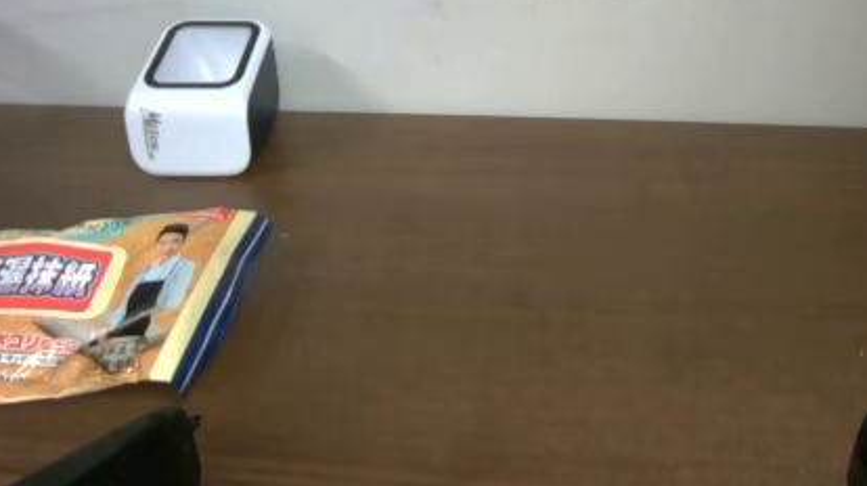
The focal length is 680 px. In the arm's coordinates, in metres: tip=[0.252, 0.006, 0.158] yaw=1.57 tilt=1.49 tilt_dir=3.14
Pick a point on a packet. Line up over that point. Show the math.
Packet: at (9, 315)
Going straight down, the gripper lands: below the image
Gap right in the image: about -0.248 m
Gap up in the image: about 0.188 m
Image right, in the arm's axes = (cos(yaw), sin(yaw)) = (cos(1.57), sin(1.57)) = (0.001, 1.000)
Image up, in the arm's axes = (-sin(yaw), cos(yaw)) = (-1.000, 0.001)
Move = gap right * image right + gap up * image up = -0.248 * (0.001, 1.000) + 0.188 * (-1.000, 0.001) = (-0.188, -0.248) m
Target = tip + move = (0.252, 0.006) + (-0.188, -0.248) = (0.064, -0.242) m
Length of the move = sqrt((-0.188)^2 + (-0.248)^2) = 0.311 m
Lined up already (within 0.02 m)? 0.311 >= 0.02, so no
